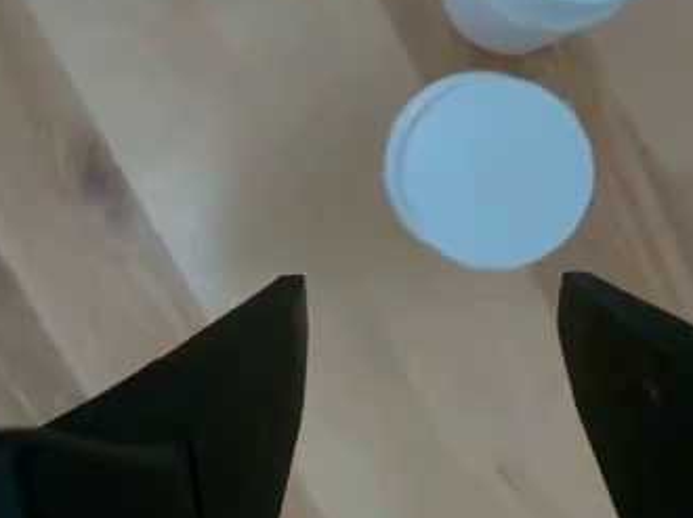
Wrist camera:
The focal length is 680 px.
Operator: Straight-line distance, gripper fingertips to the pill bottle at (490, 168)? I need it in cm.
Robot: approx 2.8 cm
